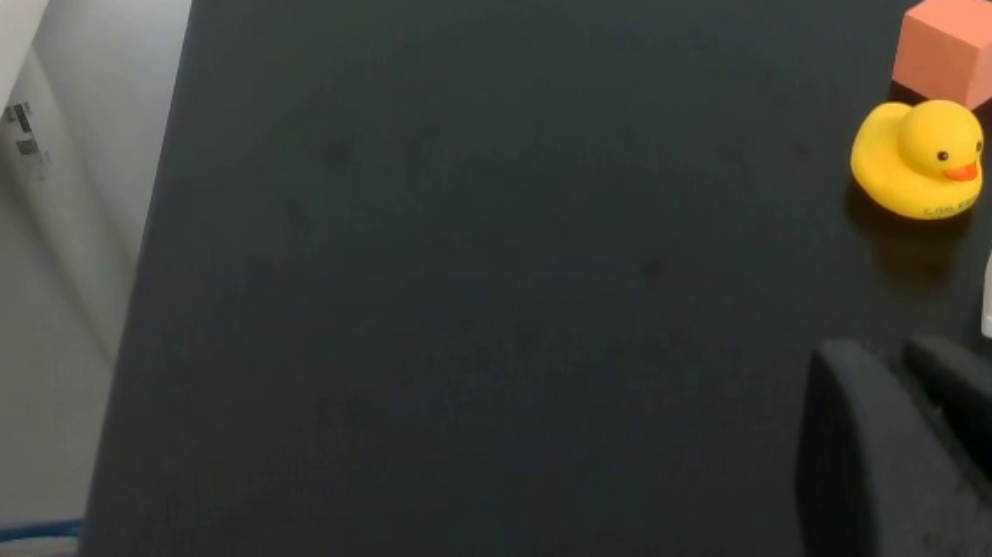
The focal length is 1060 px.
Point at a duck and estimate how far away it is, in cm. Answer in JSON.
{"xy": [919, 160], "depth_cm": 43.1}
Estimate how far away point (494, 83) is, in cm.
54.3
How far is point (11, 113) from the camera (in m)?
0.759
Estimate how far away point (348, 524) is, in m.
0.356
